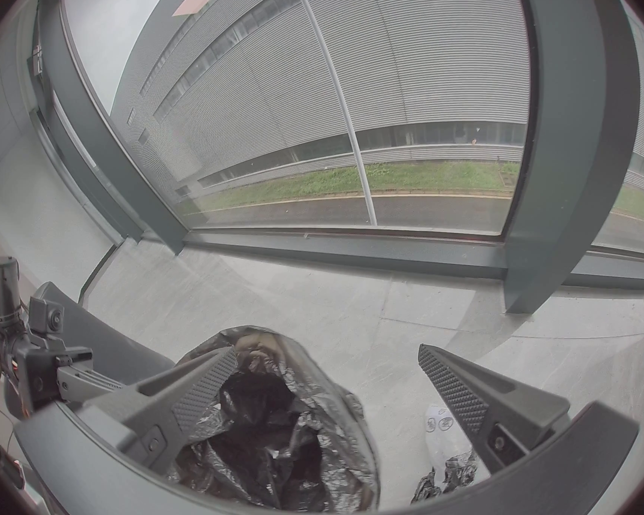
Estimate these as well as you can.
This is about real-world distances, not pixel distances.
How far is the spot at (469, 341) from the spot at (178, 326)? 85.3 centimetres
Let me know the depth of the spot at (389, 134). 30.3 centimetres
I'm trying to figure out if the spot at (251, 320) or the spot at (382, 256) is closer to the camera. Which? the spot at (382, 256)
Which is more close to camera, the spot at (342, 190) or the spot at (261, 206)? the spot at (342, 190)
